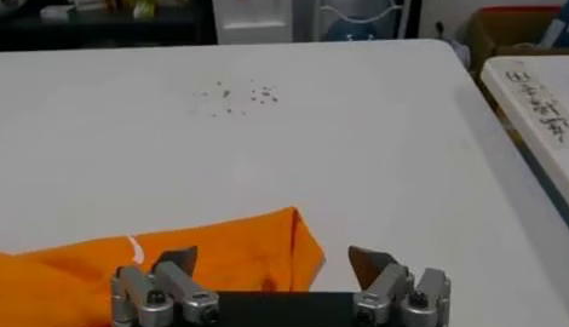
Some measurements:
between the surface at (x=426, y=127) and the surface at (x=286, y=223) which is further from camera
Format: JSON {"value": "surface at (x=426, y=127)"}
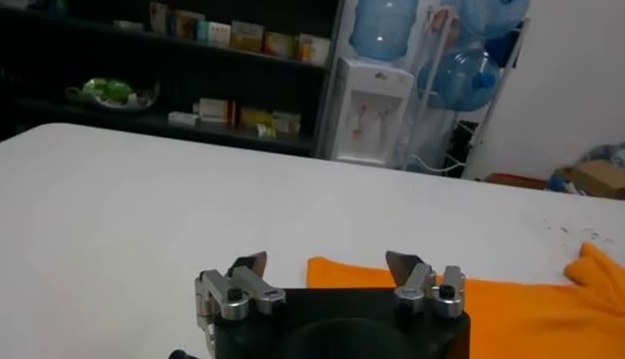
between the surface at (x=547, y=148) and the surface at (x=77, y=119) which is further from camera
Format: JSON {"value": "surface at (x=547, y=148)"}
